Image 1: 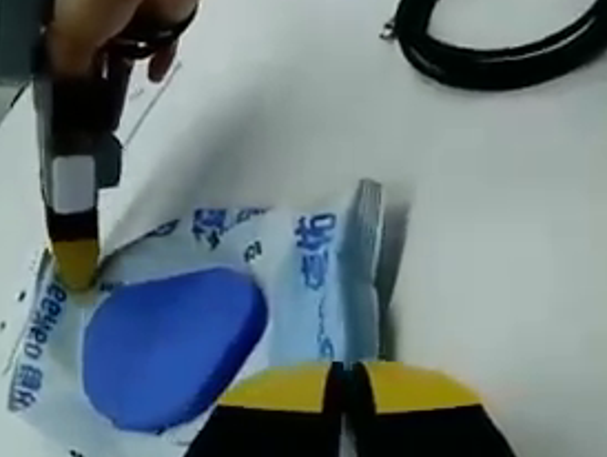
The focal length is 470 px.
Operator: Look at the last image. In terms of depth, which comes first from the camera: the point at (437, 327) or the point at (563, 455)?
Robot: point at (563, 455)
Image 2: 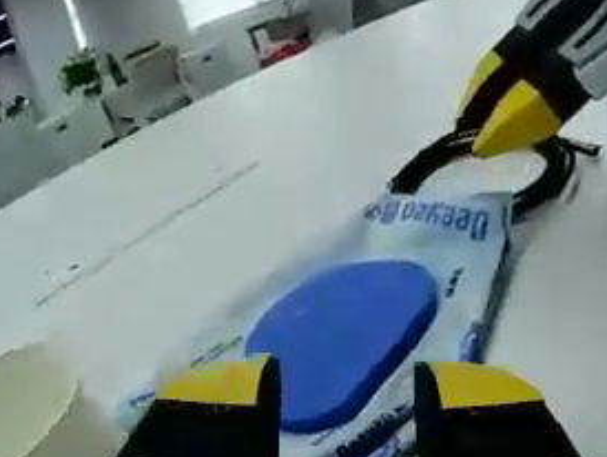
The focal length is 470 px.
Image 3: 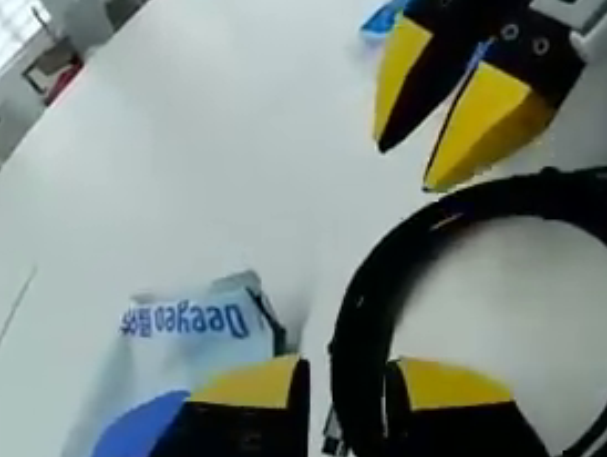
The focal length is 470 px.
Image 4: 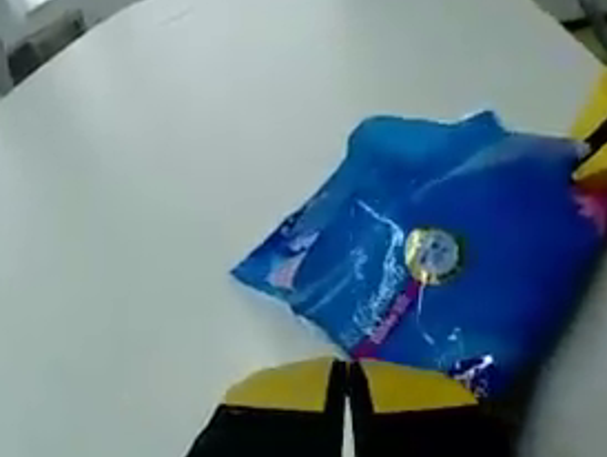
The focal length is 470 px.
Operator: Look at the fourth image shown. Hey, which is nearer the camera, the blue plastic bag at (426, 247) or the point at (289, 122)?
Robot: blue plastic bag at (426, 247)
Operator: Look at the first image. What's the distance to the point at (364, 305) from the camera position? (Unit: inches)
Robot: 5.7
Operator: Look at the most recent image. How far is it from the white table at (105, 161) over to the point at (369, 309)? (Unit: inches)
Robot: 13.5
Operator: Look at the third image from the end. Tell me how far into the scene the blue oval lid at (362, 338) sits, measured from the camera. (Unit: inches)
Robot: 8.4
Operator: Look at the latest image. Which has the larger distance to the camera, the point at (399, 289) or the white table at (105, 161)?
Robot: white table at (105, 161)
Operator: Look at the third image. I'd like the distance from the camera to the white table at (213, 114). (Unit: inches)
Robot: 16.0
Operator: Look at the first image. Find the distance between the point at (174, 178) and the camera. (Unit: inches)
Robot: 10.9
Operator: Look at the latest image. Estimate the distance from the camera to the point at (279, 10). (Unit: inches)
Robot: 24.7
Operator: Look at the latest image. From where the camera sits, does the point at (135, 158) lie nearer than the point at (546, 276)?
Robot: No
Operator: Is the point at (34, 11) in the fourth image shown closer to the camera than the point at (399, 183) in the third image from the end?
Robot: No
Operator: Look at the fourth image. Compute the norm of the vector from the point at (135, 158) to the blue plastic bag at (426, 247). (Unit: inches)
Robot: 12.2
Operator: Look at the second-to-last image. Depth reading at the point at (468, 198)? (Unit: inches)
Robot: 7.1
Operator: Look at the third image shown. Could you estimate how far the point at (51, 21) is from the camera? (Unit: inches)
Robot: 108.9
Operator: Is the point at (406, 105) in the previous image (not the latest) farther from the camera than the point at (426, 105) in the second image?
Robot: No
